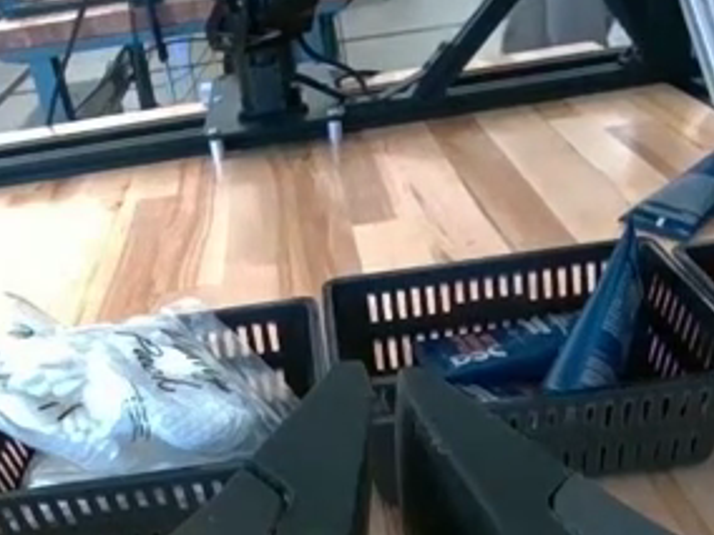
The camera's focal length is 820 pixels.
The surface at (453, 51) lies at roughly 29.0 inches from the camera.
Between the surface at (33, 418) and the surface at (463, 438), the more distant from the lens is the surface at (33, 418).
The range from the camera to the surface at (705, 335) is 12.8 inches.
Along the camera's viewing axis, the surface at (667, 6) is 28.3 inches out.
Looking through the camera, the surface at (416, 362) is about 15.2 inches away.
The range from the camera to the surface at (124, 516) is 11.3 inches.
